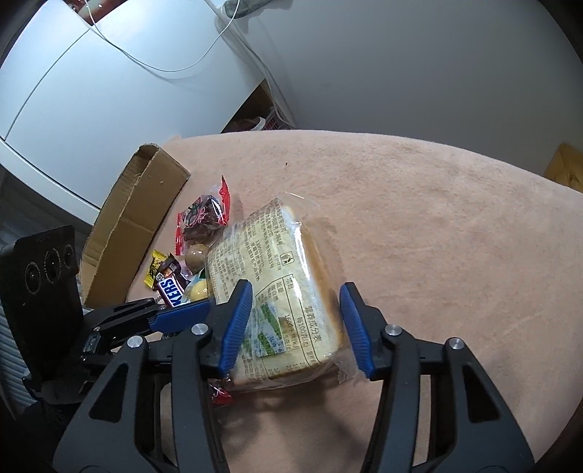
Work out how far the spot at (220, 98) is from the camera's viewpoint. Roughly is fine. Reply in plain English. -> The spot at (220, 98) has a depth from the camera of 547 millimeters.
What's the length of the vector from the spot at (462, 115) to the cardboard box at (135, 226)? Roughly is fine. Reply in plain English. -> In the real scene, the spot at (462, 115) and the cardboard box at (135, 226) are separated by 748 millimeters, point to point.
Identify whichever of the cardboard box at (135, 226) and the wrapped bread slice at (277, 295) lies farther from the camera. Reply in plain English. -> As for the cardboard box at (135, 226) and the wrapped bread slice at (277, 295), the farther away is the cardboard box.
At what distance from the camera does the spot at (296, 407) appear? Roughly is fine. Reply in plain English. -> The camera sees the spot at (296, 407) at a depth of 116 millimeters.
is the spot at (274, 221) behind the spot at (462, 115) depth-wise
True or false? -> false
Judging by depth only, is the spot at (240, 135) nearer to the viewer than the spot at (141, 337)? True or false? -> false
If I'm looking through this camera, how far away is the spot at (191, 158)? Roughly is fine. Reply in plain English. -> The spot at (191, 158) sits 312 millimeters from the camera.
